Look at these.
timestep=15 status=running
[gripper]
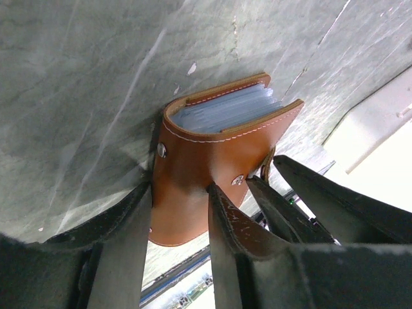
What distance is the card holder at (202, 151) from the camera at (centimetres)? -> 11.4 cm.
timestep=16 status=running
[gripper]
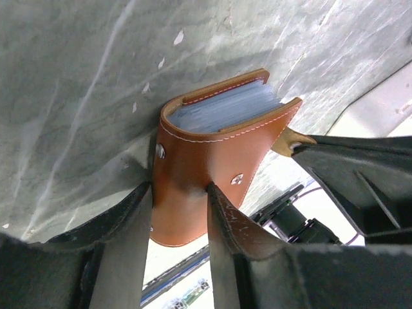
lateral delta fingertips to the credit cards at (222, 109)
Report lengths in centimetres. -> 2.0 cm to the right.
